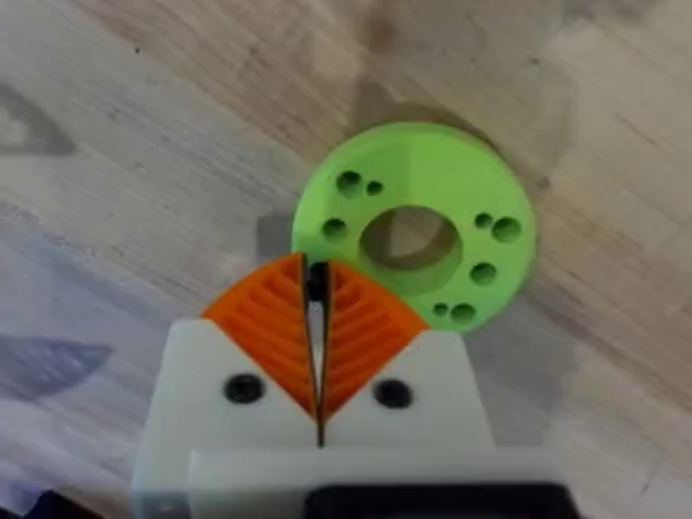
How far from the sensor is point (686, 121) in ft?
0.621

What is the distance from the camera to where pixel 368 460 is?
109 millimetres

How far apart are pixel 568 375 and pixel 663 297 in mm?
51

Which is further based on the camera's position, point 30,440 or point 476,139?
point 30,440

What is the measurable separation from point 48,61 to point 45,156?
3.9 cm

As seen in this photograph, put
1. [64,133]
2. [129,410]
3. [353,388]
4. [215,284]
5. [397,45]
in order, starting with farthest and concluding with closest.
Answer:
[129,410], [215,284], [64,133], [397,45], [353,388]

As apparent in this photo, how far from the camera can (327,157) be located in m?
0.194

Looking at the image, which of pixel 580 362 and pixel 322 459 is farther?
pixel 580 362

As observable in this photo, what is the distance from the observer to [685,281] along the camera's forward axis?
219 millimetres

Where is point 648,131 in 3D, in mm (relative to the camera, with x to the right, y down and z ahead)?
(105, -45, 192)

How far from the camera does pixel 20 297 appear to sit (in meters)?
0.242

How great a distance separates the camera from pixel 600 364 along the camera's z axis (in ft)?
0.787

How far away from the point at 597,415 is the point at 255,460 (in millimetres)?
201

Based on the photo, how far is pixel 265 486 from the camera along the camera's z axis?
10.3 cm

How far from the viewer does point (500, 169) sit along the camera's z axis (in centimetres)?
18.1

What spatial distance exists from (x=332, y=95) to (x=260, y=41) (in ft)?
0.104

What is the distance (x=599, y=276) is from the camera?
21.9cm

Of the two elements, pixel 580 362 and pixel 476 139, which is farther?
pixel 580 362

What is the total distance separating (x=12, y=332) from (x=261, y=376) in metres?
0.179

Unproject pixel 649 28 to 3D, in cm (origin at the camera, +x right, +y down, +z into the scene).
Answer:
(9.8, -7.5, 17.6)

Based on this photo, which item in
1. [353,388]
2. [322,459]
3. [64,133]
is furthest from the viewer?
[64,133]

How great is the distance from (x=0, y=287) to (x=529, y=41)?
24.9 cm

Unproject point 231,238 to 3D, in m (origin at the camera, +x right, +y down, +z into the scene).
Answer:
(-0.049, -0.009, 0.221)
